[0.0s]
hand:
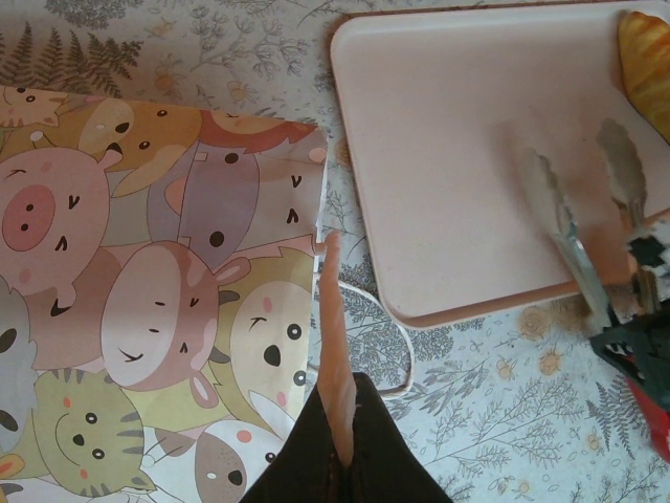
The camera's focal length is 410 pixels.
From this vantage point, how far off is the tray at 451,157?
about 361 mm
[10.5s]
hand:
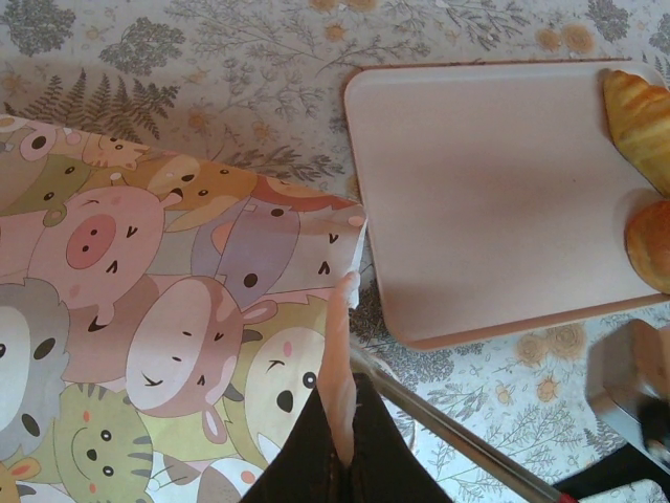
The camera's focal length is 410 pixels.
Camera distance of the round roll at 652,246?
about 391 mm
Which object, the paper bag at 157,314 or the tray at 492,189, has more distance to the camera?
the tray
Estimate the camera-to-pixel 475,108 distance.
about 420 mm
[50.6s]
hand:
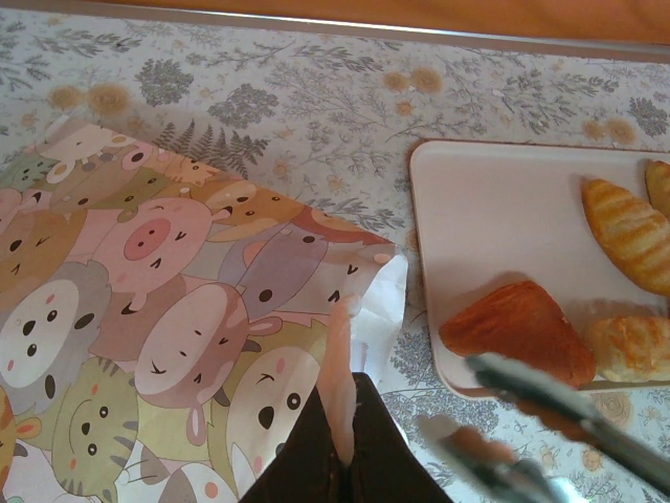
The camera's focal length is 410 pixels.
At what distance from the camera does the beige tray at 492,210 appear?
about 443 mm
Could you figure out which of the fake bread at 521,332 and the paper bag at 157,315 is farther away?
the fake bread
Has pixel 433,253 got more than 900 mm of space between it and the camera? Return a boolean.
false
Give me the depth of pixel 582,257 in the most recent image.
about 440 mm
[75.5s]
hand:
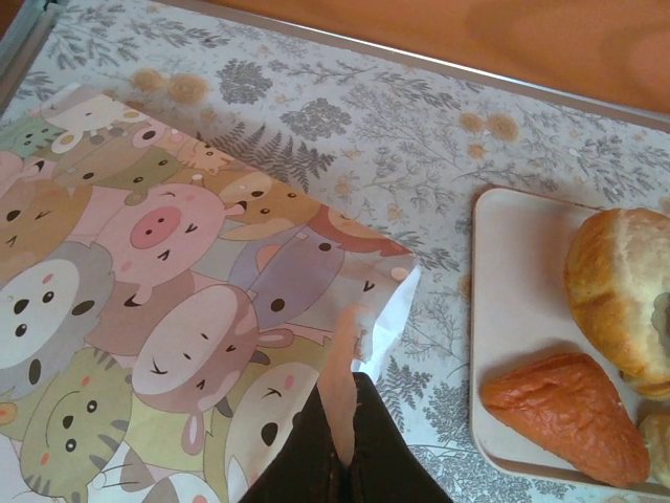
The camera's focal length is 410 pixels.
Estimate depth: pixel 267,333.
about 179 mm
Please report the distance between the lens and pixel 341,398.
about 75 mm
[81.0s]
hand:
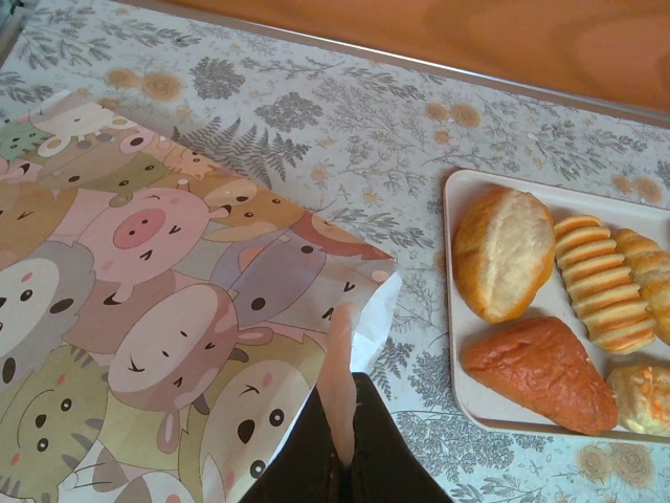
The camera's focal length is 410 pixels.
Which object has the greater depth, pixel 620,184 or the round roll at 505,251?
pixel 620,184
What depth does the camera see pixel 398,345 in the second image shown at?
about 358 mm
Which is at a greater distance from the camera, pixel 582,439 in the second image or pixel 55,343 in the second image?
pixel 582,439 in the second image
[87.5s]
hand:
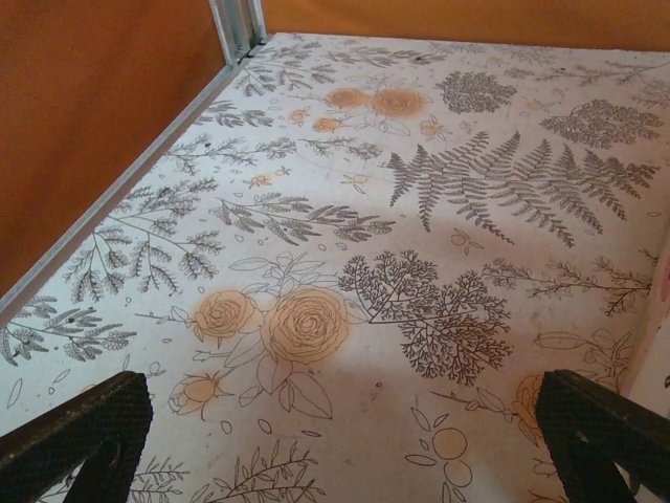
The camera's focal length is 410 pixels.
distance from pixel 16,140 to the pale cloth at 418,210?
about 256 mm
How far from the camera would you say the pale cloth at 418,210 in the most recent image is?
about 231 mm
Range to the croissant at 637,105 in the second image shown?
about 416 mm
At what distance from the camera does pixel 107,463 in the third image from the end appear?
about 164 mm
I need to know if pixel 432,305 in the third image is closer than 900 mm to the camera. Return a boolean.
true
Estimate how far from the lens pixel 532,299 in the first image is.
about 358 mm
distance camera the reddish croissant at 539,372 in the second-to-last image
about 338 mm
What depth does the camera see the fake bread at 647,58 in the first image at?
about 380 mm
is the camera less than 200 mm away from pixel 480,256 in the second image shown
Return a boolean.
false
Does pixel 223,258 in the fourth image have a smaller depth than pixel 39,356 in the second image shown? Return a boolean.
false
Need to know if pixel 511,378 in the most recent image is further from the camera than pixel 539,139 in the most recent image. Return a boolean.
false
